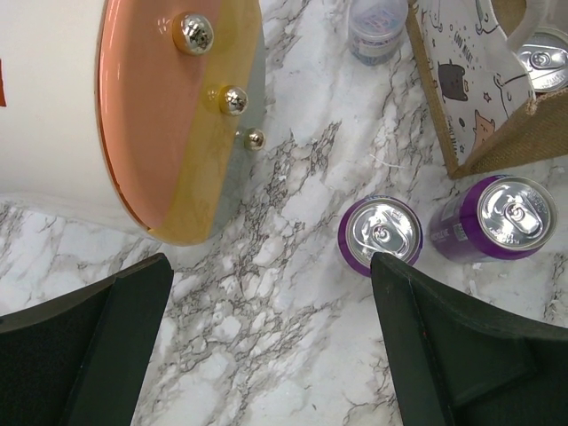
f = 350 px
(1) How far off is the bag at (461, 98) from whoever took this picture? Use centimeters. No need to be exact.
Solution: 31 centimeters
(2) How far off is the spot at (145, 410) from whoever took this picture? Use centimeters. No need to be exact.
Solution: 37 centimeters
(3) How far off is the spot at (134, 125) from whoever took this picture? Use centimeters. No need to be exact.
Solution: 17 centimeters
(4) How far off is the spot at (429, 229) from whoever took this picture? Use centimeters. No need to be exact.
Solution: 36 centimeters
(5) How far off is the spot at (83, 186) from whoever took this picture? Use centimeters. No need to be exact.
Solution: 19 centimeters
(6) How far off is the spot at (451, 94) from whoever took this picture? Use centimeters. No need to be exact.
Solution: 33 centimeters
